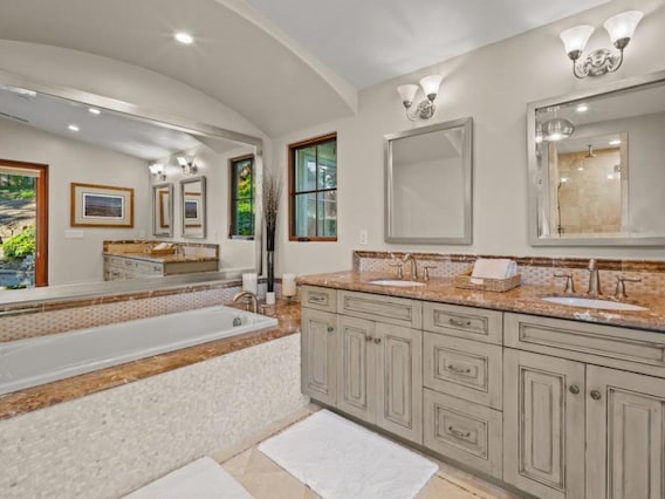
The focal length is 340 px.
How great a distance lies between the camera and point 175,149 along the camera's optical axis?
2957 mm

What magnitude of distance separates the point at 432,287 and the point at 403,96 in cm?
138

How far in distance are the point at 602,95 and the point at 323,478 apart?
2.37 metres

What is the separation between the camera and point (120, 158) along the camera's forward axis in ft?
8.76

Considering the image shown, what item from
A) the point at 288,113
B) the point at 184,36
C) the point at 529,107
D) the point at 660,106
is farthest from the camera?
the point at 288,113

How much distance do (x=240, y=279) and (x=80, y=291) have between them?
4.07 ft

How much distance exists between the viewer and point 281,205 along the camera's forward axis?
3303 mm

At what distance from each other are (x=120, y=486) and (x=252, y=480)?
569mm

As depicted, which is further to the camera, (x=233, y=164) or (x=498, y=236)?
(x=233, y=164)

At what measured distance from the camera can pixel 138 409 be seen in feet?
5.15

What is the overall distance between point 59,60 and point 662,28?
342 centimetres

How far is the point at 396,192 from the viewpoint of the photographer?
2.54 meters

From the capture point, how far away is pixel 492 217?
2.10m

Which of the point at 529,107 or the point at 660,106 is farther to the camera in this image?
the point at 529,107

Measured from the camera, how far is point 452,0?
1.85 meters

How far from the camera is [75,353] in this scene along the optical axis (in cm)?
215

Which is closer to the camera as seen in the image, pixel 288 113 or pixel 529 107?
pixel 529 107

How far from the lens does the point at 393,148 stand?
254 centimetres

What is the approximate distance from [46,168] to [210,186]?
1204mm

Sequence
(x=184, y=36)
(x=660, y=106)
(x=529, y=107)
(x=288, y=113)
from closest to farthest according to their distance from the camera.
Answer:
(x=660, y=106) → (x=529, y=107) → (x=184, y=36) → (x=288, y=113)

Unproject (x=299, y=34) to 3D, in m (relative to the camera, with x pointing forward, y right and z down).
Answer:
(2.30, -0.22, -1.45)

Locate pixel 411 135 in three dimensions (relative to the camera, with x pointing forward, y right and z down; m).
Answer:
(2.44, 0.57, -0.82)

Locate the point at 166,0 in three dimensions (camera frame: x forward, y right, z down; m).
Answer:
(1.97, -0.95, -1.44)
